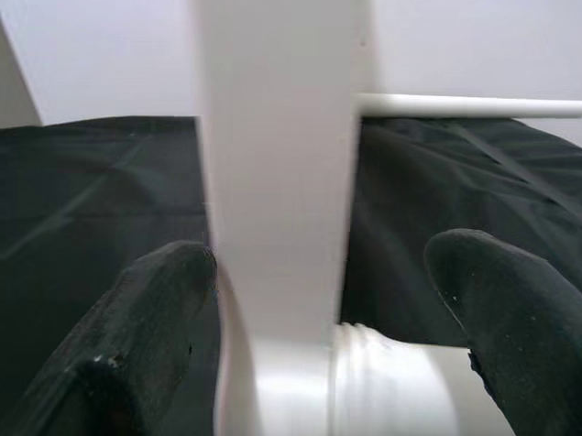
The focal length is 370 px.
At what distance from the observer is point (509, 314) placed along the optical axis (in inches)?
2.76

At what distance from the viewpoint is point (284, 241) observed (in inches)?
3.75

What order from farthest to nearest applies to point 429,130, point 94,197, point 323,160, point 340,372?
point 429,130 > point 94,197 > point 340,372 > point 323,160

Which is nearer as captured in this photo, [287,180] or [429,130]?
[287,180]

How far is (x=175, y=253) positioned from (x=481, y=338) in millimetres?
68

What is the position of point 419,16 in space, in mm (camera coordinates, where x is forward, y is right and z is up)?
(492, 173, 271)

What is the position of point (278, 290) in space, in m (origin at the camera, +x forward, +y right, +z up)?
(0.102, -0.004, -0.020)

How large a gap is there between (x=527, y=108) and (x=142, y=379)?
0.629m

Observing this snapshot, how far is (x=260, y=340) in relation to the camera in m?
0.109

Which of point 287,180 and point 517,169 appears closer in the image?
point 287,180

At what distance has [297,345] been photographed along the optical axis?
11.0 centimetres

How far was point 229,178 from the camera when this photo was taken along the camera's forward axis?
8.8 centimetres

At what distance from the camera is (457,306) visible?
91 mm

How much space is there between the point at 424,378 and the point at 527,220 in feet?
0.675

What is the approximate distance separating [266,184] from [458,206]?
0.790 feet

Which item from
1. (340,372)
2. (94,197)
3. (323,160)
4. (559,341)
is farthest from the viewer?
(94,197)

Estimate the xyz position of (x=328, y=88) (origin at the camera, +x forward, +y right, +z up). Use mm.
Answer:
(79, 8, 28)

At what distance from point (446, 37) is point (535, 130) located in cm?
17.8

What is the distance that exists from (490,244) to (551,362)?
3.0 centimetres

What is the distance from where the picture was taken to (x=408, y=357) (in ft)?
0.386

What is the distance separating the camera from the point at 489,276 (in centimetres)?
7.8

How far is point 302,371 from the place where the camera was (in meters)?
0.114

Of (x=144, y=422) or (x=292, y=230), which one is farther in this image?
(x=292, y=230)
